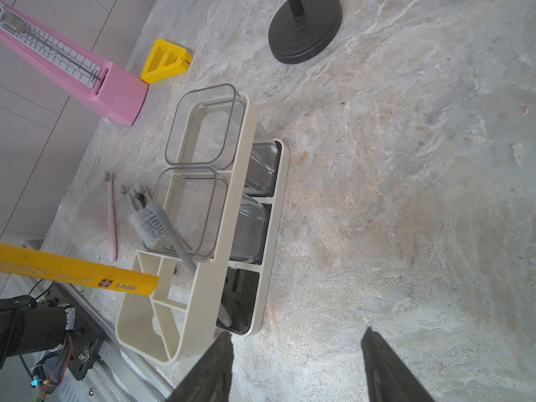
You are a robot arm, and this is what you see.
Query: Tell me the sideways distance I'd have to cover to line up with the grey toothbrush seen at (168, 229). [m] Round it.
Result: left 0.10 meters
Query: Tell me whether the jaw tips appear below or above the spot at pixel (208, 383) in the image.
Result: above
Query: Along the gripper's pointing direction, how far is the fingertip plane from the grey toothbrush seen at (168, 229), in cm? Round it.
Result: 8 centimeters
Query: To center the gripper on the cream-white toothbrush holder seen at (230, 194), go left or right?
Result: left
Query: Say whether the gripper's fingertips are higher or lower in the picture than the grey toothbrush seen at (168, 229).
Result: lower
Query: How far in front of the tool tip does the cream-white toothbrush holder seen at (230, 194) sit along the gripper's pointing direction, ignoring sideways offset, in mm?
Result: 124 millimeters
